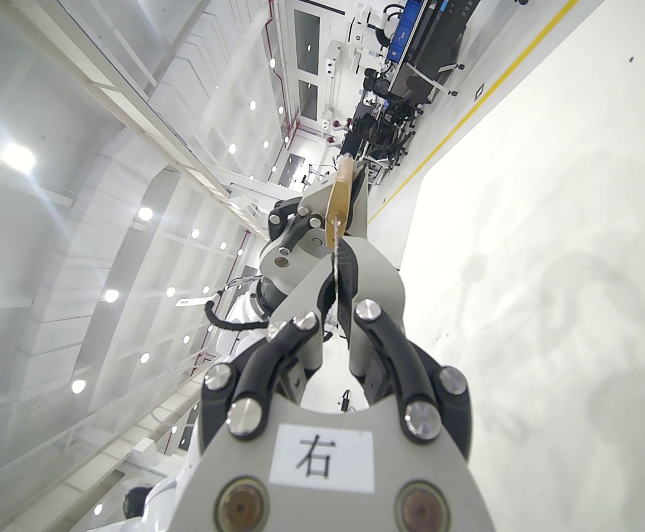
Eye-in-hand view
### At what distance from the camera does the surface at x=179, y=54 appear?
A: 112.9 centimeters
B: 383.4 centimeters
C: 208.1 centimeters
B

### Find the depth of the surface at x=408, y=369.
A: 16.0 centimeters
B: 7.7 centimeters
B

### I want to know how far the surface at x=550, y=200 is from the surface at x=408, y=369.
A: 166.3 centimeters
B: 29.8 centimeters
C: 93.8 centimeters
D: 52.9 centimeters
B

### What's the depth of the surface at x=90, y=151 in this frame?
A: 339.4 centimeters
B: 881.5 centimeters
C: 547.0 centimeters
D: 1420.6 centimeters
A

### When you look at this photo, can you tell me which of the two, the surface at x=72, y=225 or the surface at x=452, y=195, is positioned farther away from the camera that took it?
A: the surface at x=452, y=195
B: the surface at x=72, y=225
B

